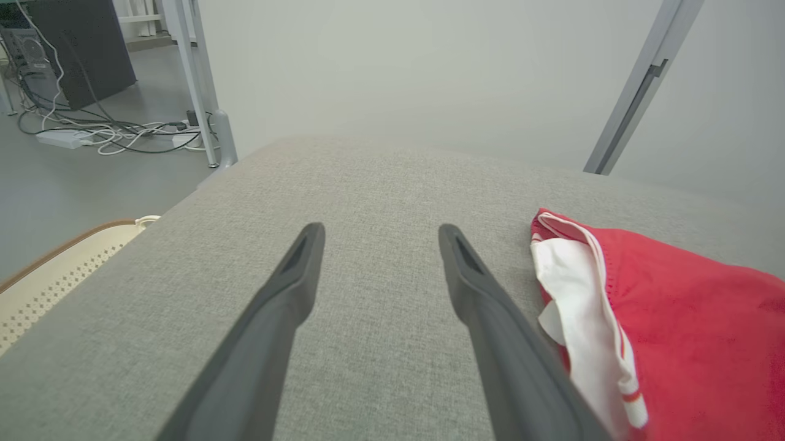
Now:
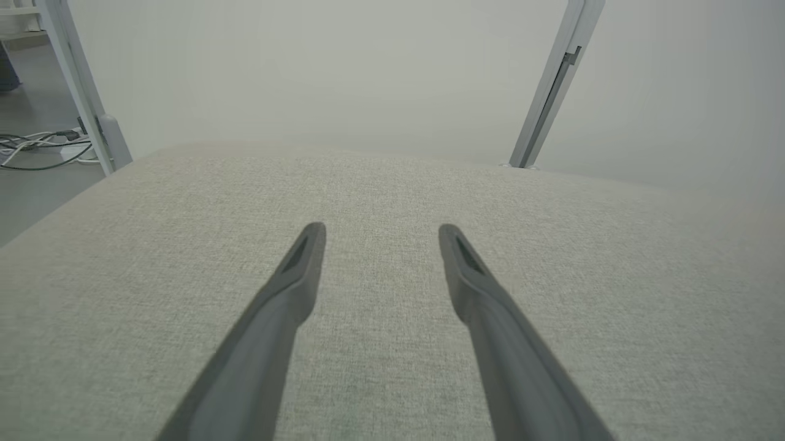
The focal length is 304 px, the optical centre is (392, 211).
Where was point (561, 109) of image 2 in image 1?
[644, 118]
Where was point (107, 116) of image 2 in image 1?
[219, 111]
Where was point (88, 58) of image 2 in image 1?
[211, 61]
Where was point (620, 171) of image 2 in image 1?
[705, 185]
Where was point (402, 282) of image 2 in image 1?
[500, 251]
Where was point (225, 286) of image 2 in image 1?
[363, 240]
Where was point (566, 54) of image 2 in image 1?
[652, 66]
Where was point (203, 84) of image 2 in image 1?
[304, 86]
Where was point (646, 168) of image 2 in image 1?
[734, 183]
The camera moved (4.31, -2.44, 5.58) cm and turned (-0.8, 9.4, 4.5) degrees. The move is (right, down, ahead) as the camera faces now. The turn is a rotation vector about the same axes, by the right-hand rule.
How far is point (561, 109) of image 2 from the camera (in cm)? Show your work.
Match in image 1: (644, 118)
Lens distortion: small
Without the rotation = (644, 118) rotated by (0.8, -9.4, -4.5) degrees = (563, 108)
Disparity in x = 563 − 561 = 2 px, too small to triangulate
Depth by eye ≈ 64.8 cm
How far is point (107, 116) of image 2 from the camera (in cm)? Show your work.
Match in image 1: (219, 111)
Lens distortion: too large to triangulate
Depth by eye ≈ 71.6 cm
